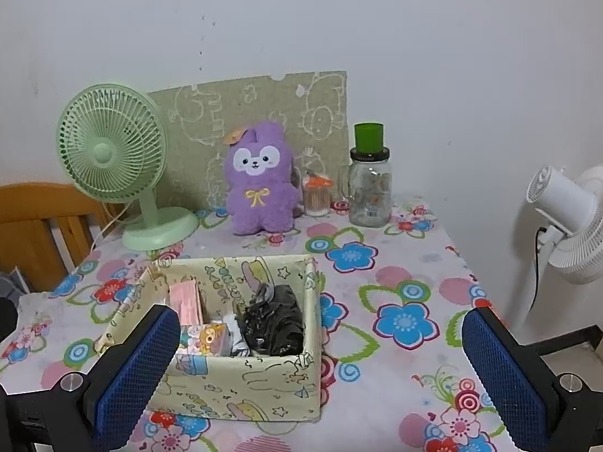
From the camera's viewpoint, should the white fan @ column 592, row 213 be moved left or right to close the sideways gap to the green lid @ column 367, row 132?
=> Left.
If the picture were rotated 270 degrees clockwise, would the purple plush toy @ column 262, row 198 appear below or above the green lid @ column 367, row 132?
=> Below.
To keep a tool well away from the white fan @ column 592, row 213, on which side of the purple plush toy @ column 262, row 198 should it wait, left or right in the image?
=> Left.
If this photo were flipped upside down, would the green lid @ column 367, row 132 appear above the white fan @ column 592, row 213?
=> No.
